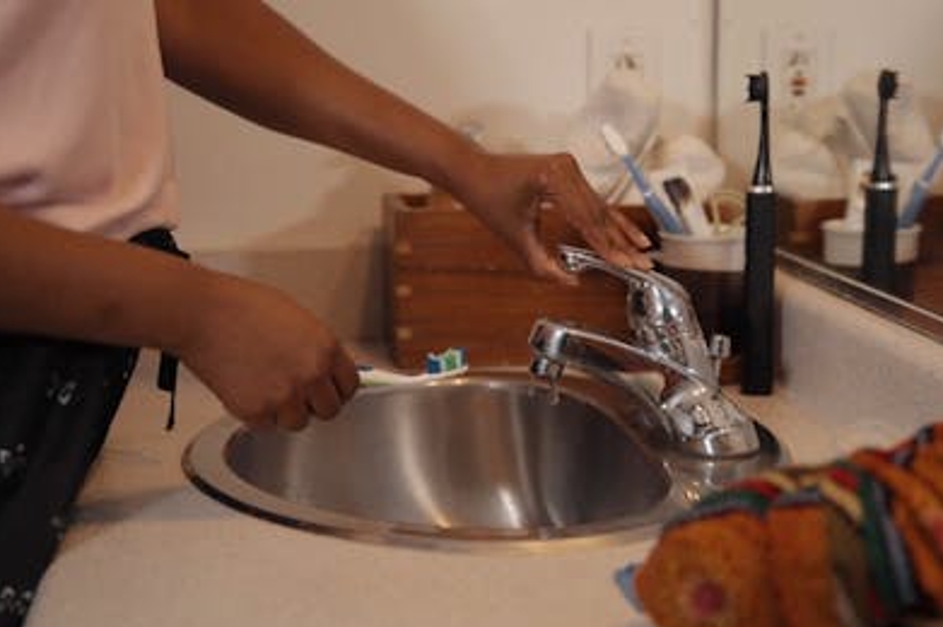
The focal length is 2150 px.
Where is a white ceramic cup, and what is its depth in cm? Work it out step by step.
Location: (703, 252)
Edge pixels: (657, 256), (741, 252)
Apparent span = sqrt((741 - 657)^2 + (256 - 252)^2) = 84 px
Actual span ≈ 6.5 cm
Depth = focal length * actual span / apparent span = 2150 * 6.5 / 84 = 166.4 cm
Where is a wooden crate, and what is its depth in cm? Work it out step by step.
Location: (481, 285)
Edge pixels: (389, 273), (625, 307)
Apparent span = sqrt((625 - 389)^2 + (307 - 273)^2) = 238 px
Actual span ≈ 18.8 cm
Depth = focal length * actual span / apparent span = 2150 * 18.8 / 238 = 169.8 cm
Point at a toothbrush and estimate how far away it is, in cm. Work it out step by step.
Location: (760, 256)
Edge pixels: (758, 394), (763, 71)
Apparent span = sqrt((763 - 758)^2 + (394 - 71)^2) = 323 px
Actual span ≈ 24.1 cm
Depth = focal length * actual span / apparent span = 2150 * 24.1 / 323 = 160.4 cm
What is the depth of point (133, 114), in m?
1.371
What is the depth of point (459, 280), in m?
1.689
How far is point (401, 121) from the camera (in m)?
1.562
